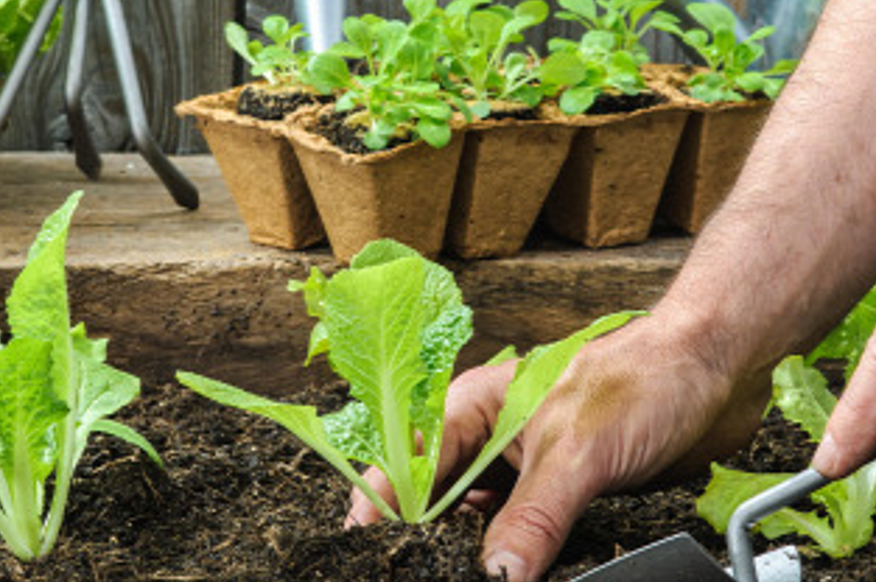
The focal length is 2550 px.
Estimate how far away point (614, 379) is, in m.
0.91
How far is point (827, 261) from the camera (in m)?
0.93
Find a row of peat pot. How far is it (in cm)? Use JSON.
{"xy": [485, 177], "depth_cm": 112.9}
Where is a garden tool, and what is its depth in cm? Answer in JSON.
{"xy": [776, 575], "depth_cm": 85.4}
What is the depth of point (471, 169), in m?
1.13
